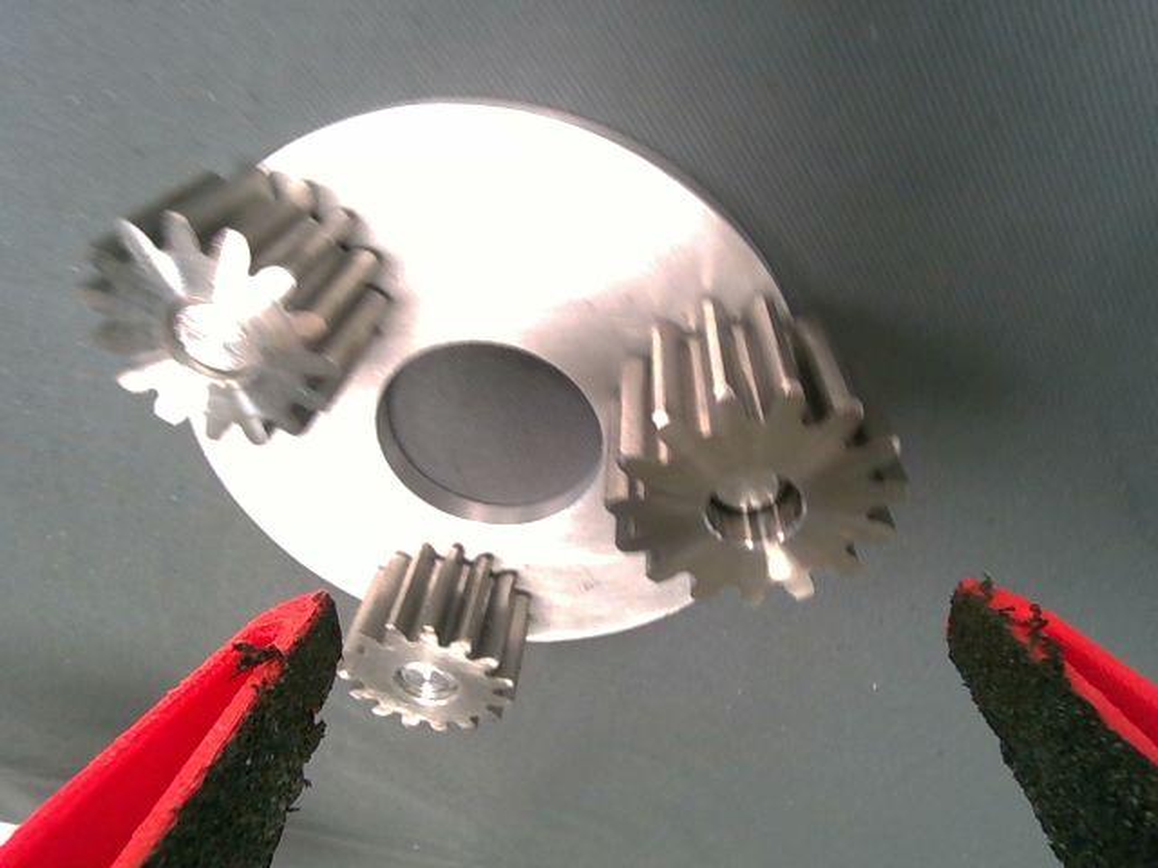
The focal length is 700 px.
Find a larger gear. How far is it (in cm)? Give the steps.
Pixel: (751, 474)
Edge pixels: (617, 546), (843, 380)
Size in the image = √((843 − 617)² + (546 − 380)²) = 280 px
Actual size ≈ 4.7 cm
Depth = focal length × actual size / size in the image = 700 × 4.7 / 280 = 11.8 cm
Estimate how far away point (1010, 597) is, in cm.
8.9
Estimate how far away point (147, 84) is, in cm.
12.1
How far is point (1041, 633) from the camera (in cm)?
8.2
